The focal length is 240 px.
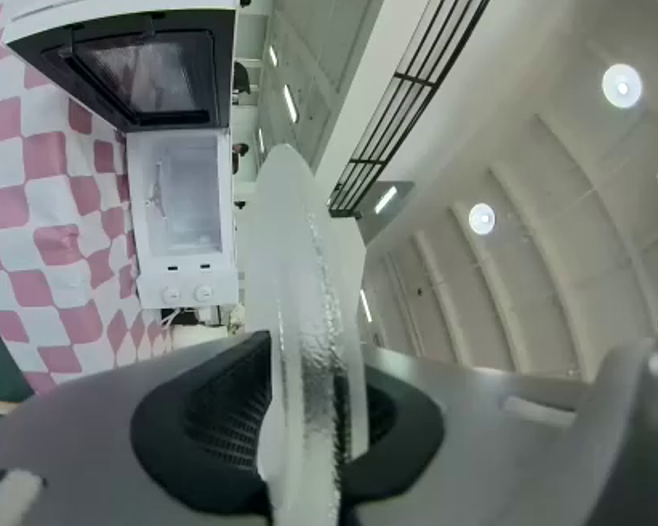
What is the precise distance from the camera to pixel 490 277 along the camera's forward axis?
354.4 centimetres

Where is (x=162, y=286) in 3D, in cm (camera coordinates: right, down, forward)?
(-38.0, 6.9, 48.4)

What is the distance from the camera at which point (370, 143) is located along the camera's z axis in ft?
9.875

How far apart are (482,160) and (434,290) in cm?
237.3

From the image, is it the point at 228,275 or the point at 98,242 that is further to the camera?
the point at 228,275

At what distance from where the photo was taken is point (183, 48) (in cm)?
17.1

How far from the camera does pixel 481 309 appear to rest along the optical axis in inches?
149.16

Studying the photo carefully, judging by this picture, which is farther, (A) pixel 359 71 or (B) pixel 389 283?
(B) pixel 389 283

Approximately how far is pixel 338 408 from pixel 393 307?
550.8 centimetres

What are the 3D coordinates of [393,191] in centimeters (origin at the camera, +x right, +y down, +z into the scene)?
(116.1, -124.6, 415.8)

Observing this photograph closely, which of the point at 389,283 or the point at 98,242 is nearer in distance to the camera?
the point at 98,242

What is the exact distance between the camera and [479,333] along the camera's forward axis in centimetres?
382.6

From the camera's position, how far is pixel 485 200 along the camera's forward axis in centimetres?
349.7

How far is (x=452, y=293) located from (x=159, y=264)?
466.0 cm

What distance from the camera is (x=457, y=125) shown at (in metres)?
2.814

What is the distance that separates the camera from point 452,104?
252.2 cm

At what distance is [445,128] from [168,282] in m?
3.590
